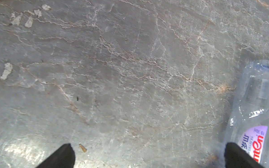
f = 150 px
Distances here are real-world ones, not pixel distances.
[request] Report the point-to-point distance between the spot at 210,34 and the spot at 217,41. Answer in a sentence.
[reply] A string stretched from the spot at 210,34 to the spot at 217,41 would measure 1.7cm.
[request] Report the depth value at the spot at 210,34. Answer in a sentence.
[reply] Relative to the camera, the spot at 210,34 sits at a depth of 21.9cm.
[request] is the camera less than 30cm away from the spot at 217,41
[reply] Yep.
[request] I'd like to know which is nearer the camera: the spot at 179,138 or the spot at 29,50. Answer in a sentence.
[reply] Of the spot at 179,138 and the spot at 29,50, nearest the camera position is the spot at 29,50.
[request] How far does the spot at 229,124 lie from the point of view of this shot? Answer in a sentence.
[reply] In camera coordinates, the spot at 229,124 has a depth of 22.5cm.
